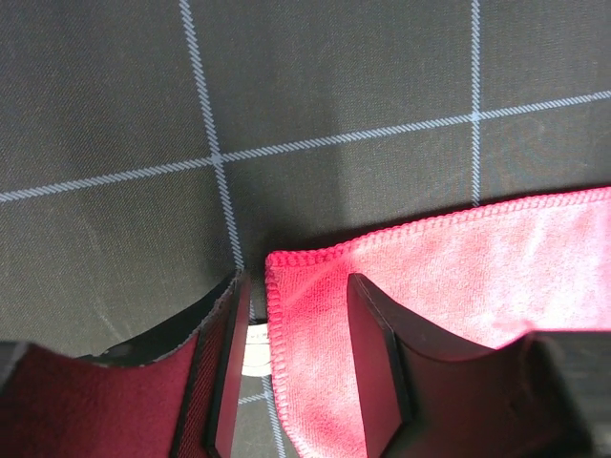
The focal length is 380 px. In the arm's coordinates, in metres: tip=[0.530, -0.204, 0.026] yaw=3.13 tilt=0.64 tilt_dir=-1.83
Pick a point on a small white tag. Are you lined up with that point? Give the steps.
Small white tag: pixel (258, 357)
Going straight down, the gripper lands at: (297, 276)
Error right in the image ≈ -0.017 m
Error up in the image ≈ -0.039 m
Image right, in the arm's axes = (cos(yaw), sin(yaw)) = (cos(3.13), sin(3.13)) = (-1.000, 0.012)
Image up, in the arm's axes = (-sin(yaw), cos(yaw)) = (-0.012, -1.000)
Move = error right × image right + error up × image up = -0.017 × (-1.000, 0.012) + (-0.039) × (-0.012, -1.000) = (0.017, 0.039) m
Target = tip + move = (0.530, -0.204) + (0.017, 0.039) = (0.547, -0.165) m
Length of the move = √(0.017² + 0.039²) = 0.043 m
Lined up (within 0.02 m)? 0.043 ≥ 0.02, so no
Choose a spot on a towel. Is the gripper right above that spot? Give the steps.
Towel: pixel (495, 272)
Going straight down, the gripper lands at: (297, 276)
Error right in the image ≈ 0.094 m
Error up in the image ≈ -0.007 m
Image right, in the arm's axes = (cos(yaw), sin(yaw)) = (cos(3.13), sin(3.13)) = (-1.000, 0.012)
Image up, in the arm's axes = (-sin(yaw), cos(yaw)) = (-0.012, -1.000)
Move = error right × image right + error up × image up = 0.094 × (-1.000, 0.012) + (-0.007) × (-0.012, -1.000) = (-0.094, 0.008) m
Target = tip + move = (0.530, -0.204) + (-0.094, 0.008) = (0.436, -0.196) m
Length of the move = √((-0.094)² + 0.008²) = 0.094 m
Lined up (within 0.02 m)? 0.094 ≥ 0.02, so no
